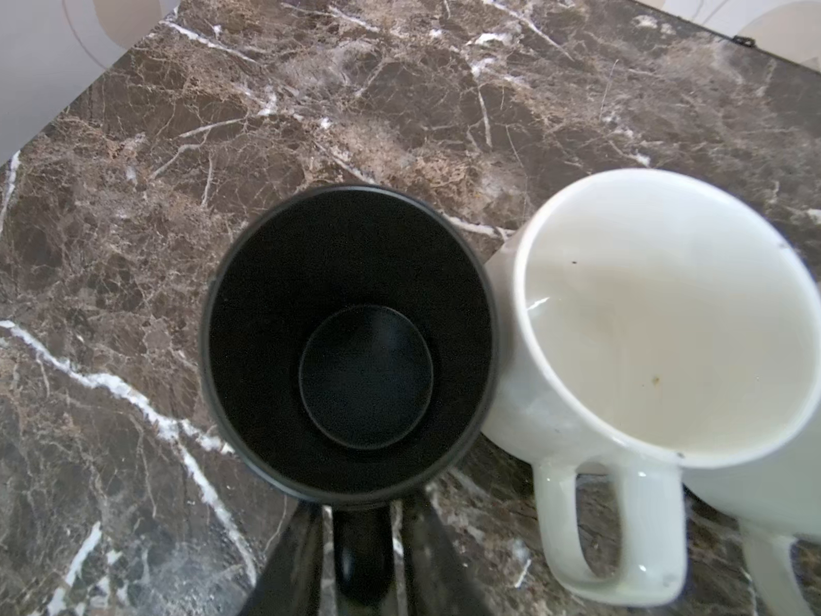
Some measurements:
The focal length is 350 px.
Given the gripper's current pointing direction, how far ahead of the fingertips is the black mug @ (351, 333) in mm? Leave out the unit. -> 64
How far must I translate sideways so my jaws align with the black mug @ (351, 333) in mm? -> 3 left
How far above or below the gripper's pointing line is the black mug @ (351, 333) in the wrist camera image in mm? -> 13 up
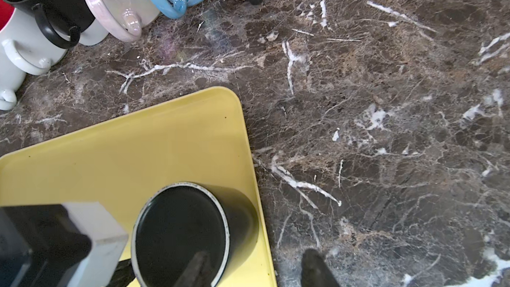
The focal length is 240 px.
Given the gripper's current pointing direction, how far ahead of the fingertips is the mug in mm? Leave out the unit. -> 63
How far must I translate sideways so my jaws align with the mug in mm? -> 53 left
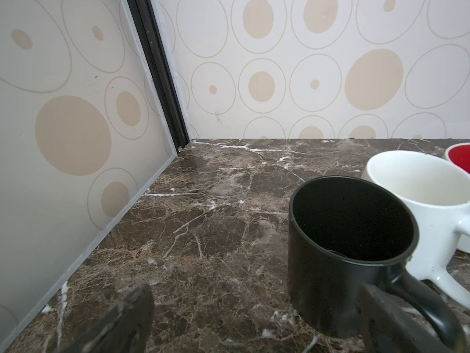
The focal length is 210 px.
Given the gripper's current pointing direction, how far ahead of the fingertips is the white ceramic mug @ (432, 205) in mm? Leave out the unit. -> 65
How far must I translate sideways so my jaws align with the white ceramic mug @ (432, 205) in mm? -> 132 right
